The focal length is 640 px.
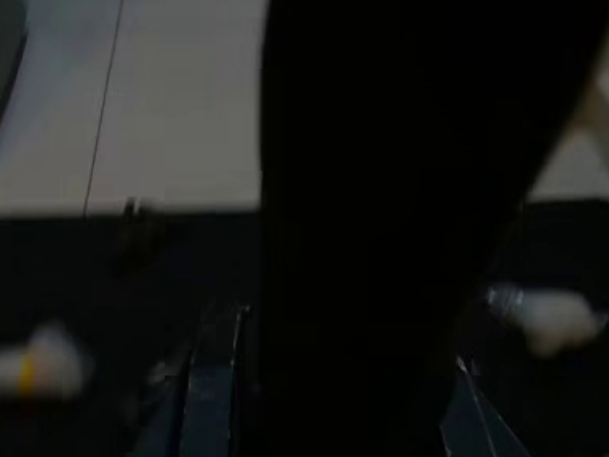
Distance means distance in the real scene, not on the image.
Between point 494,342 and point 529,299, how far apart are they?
2.95 inches

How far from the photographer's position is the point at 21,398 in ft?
2.484

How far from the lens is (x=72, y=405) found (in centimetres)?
75.6

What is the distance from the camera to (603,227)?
3.243 feet

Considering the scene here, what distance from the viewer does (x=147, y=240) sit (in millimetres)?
885

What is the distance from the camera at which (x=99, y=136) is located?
108.2 centimetres

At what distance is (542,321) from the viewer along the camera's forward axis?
2.618ft

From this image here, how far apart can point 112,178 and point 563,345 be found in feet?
2.318

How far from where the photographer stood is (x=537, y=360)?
83.1 cm

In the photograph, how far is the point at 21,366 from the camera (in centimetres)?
73.2

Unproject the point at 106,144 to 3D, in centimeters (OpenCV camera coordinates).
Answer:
(-33.5, -14.2, 107.0)

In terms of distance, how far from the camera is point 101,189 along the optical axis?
1.003 m

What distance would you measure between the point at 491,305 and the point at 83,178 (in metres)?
0.651

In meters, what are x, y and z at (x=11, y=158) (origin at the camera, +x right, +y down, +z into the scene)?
(-0.486, -0.116, 1.037)

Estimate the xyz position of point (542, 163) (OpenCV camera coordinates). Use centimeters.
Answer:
(3.2, -0.9, 8.7)
